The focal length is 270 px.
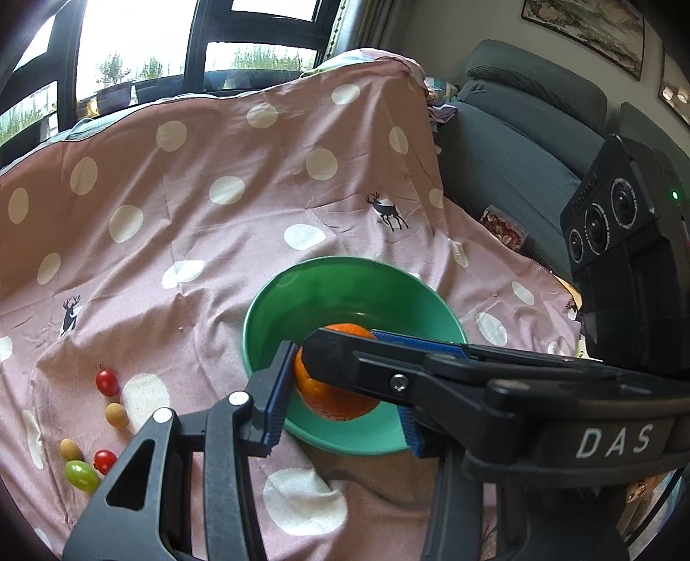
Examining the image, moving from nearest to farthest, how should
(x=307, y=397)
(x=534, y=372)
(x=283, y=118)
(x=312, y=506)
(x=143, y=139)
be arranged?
(x=534, y=372), (x=307, y=397), (x=312, y=506), (x=143, y=139), (x=283, y=118)

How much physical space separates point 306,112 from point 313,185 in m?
0.19

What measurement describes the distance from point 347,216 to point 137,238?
37.9cm

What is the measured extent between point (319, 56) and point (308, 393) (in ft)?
4.83

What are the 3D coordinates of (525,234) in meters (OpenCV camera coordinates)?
(0.431, -0.116, 0.523)

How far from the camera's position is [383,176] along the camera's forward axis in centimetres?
53.3

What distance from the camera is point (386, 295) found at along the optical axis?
1.013 feet

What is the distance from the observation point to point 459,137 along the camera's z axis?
637 millimetres

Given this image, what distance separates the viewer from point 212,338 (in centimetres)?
23.5

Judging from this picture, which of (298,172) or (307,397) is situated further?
(298,172)

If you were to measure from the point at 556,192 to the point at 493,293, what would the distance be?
0.38 m

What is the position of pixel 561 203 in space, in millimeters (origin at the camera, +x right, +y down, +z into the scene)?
(562, -206, 495)

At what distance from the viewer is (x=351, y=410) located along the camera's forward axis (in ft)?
0.31

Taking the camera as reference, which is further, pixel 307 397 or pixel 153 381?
pixel 153 381

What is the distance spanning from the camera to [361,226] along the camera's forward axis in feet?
1.59

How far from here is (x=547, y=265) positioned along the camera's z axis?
0.51 meters

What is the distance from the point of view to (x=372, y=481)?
19.0 centimetres
